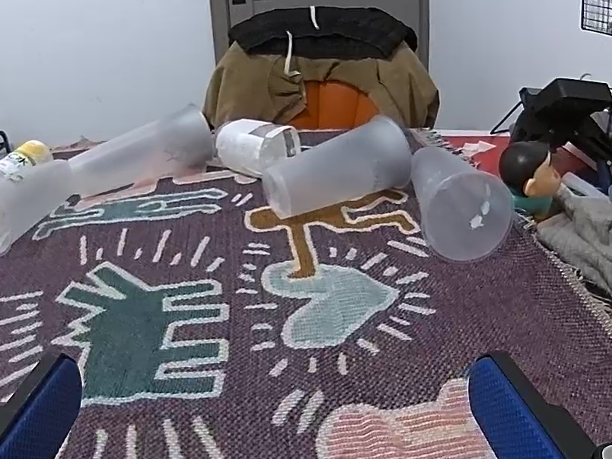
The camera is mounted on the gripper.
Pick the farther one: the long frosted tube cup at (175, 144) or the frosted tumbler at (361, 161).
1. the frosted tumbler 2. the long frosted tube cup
2

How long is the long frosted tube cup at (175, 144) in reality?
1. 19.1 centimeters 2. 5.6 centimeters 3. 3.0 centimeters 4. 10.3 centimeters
1

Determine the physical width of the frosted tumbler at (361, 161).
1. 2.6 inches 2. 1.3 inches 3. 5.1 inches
1

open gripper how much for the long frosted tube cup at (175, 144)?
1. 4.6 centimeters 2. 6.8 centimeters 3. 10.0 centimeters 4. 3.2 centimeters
2

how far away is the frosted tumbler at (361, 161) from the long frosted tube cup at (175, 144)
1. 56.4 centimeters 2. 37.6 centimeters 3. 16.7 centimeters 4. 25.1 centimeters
4

